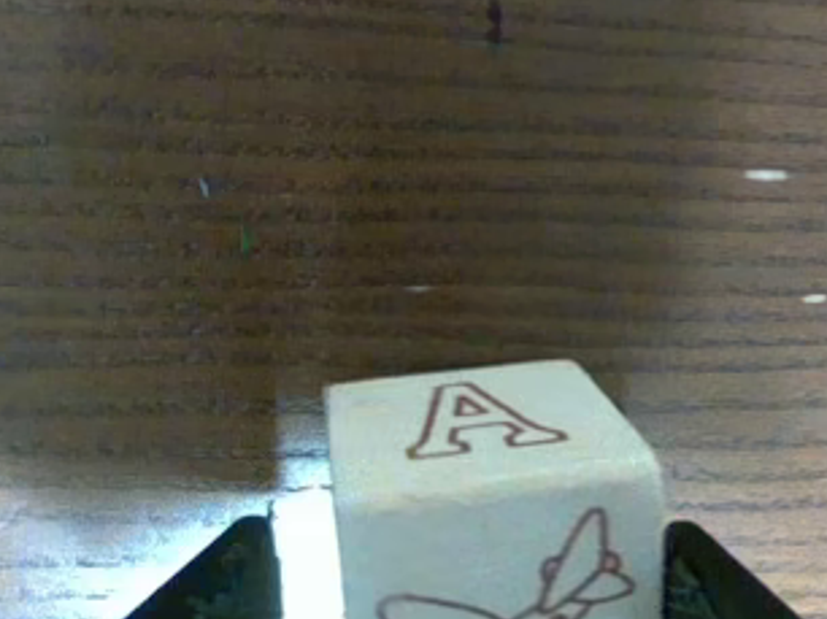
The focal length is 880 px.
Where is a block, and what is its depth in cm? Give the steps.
Location: (498, 482)
Endpoints: (341, 566), (659, 543)
Apparent size = sqrt((659 - 341)^2 + (566 - 543)^2) = 319 px
Real size ≈ 3.0 cm
Depth = focal length * real size / apparent size = 880 * 3.0 / 319 = 8.3 cm
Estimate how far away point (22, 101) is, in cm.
9.4
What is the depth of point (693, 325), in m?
0.112
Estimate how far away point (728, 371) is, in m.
0.114
